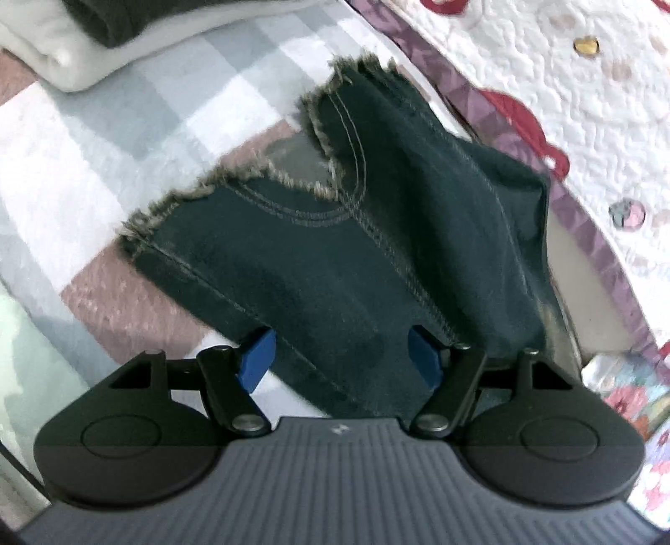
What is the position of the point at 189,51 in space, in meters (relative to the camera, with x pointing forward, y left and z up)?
(0.176, 0.111, 0.153)

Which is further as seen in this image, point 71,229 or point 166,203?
point 166,203

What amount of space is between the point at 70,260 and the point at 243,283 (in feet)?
0.30

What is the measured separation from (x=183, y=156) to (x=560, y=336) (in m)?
0.57

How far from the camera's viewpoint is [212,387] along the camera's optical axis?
7.4 centimetres

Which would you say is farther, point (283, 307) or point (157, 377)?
point (283, 307)

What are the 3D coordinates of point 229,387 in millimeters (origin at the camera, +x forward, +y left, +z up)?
(76, 29, -34)

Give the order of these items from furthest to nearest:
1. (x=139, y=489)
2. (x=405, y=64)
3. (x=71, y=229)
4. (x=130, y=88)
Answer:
(x=405, y=64) > (x=130, y=88) > (x=71, y=229) > (x=139, y=489)

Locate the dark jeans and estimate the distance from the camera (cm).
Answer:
[335,252], 19.4 cm

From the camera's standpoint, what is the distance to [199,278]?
144mm

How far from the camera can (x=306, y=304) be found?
17.1cm

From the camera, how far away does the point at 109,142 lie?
0.432 feet

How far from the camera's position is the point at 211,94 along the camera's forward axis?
18.1 centimetres

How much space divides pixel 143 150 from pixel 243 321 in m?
0.11

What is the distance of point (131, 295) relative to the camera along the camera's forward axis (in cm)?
12.5

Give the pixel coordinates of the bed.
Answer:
(105,138)

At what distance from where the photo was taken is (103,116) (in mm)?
131

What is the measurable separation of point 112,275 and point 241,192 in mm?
86

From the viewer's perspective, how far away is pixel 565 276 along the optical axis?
19.94 inches
